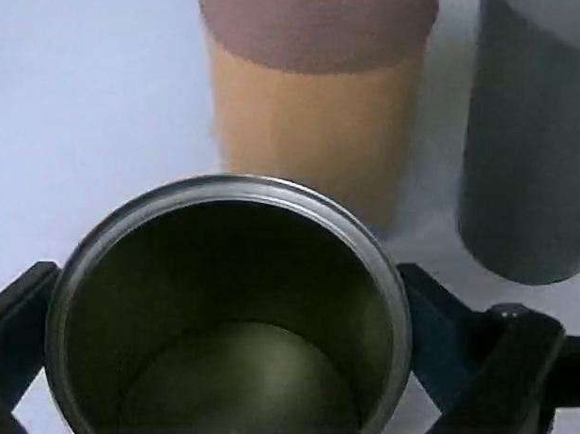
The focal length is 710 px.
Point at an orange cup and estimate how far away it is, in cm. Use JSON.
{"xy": [319, 48], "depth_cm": 18.7}
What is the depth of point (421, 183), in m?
0.280
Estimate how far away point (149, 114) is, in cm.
32.4
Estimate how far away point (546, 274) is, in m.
0.235
